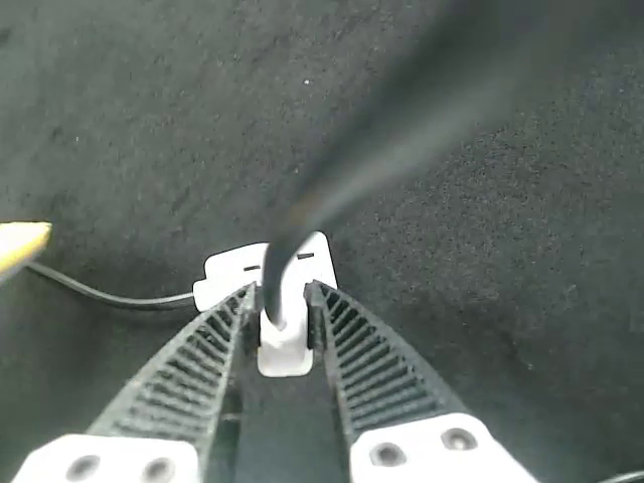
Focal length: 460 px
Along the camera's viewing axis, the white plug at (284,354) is 12.4 cm out.
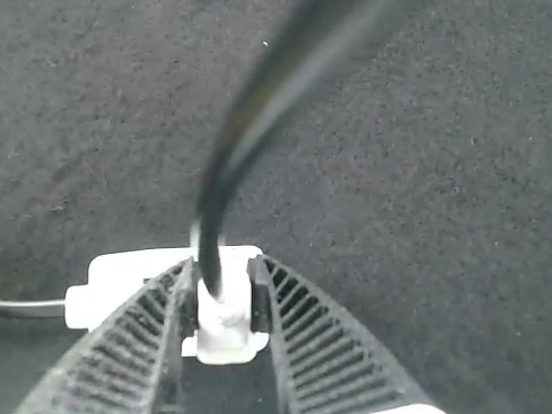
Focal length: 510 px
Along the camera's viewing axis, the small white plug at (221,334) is 12.2 cm out.
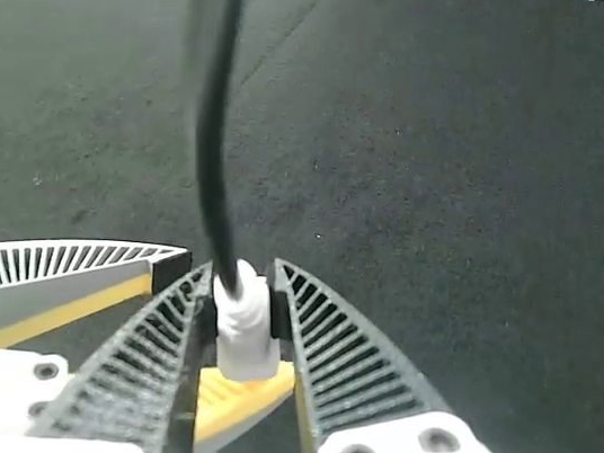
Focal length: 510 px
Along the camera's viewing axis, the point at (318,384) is 9.2 cm out.
